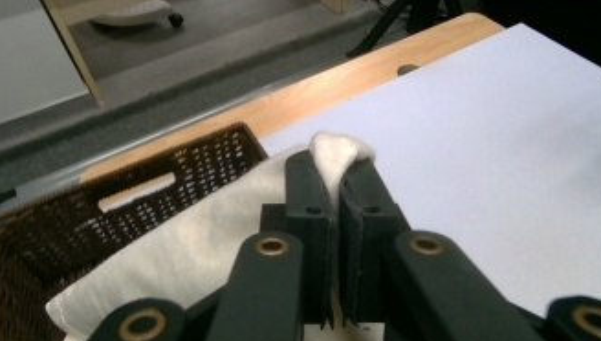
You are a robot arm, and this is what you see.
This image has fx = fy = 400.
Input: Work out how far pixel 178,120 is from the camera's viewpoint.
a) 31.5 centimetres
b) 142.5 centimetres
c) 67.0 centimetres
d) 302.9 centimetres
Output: b) 142.5 centimetres
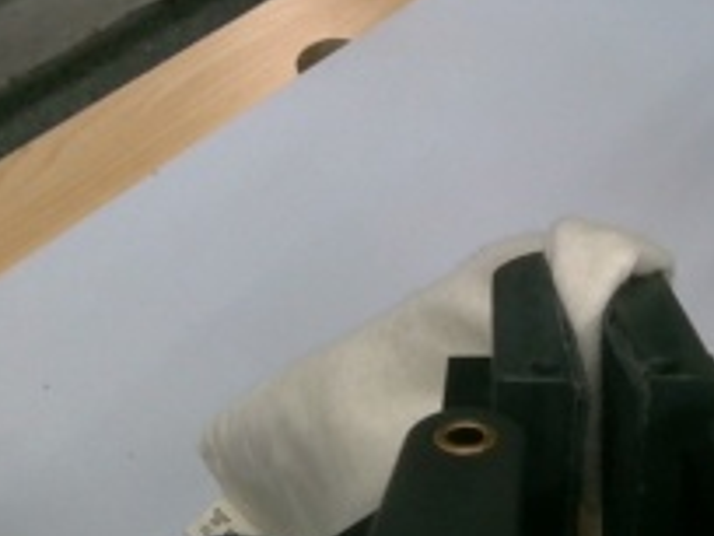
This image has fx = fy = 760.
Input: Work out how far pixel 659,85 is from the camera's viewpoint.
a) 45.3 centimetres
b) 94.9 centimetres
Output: a) 45.3 centimetres
